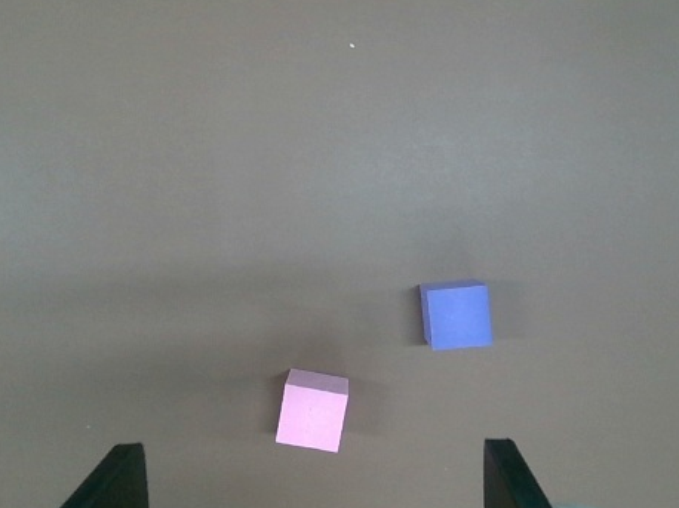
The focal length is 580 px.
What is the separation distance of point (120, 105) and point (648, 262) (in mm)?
592

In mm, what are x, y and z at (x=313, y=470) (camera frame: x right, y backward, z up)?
(-28, -632, -237)

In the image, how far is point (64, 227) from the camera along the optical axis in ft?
2.023

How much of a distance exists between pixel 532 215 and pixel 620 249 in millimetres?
103

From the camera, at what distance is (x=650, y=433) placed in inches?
24.64

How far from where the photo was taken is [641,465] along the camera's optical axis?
0.629 m

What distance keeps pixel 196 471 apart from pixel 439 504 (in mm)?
269

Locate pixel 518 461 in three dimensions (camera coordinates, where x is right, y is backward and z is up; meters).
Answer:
(0.042, -0.134, -0.049)

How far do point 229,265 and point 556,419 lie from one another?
0.395 metres

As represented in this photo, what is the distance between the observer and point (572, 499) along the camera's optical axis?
632mm

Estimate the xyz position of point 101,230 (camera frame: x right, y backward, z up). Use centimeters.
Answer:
(-25.4, -61.7, 2.5)

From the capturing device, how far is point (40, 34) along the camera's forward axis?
604mm

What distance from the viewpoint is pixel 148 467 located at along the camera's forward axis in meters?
0.633

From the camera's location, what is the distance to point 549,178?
60.9 cm

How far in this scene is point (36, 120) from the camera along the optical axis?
0.610 m

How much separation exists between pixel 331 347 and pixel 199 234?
186 millimetres

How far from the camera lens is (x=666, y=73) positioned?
60.0 cm

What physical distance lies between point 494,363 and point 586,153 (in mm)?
248
